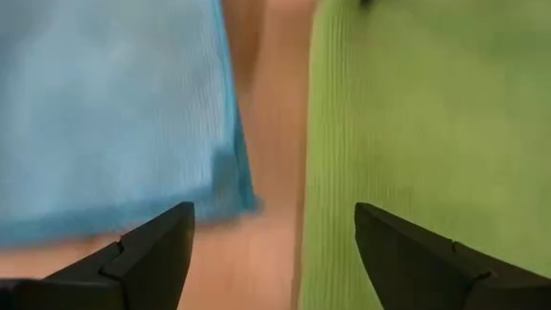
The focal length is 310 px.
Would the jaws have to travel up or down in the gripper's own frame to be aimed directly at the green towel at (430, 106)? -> up
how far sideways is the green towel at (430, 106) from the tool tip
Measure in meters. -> right by 0.091m
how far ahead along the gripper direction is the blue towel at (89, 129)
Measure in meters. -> 0.039m
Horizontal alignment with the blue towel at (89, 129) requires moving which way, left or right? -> left
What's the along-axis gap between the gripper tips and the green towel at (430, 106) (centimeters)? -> 7.4cm
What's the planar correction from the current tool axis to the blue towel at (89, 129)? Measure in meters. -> left by 0.081m, then up by 0.021m
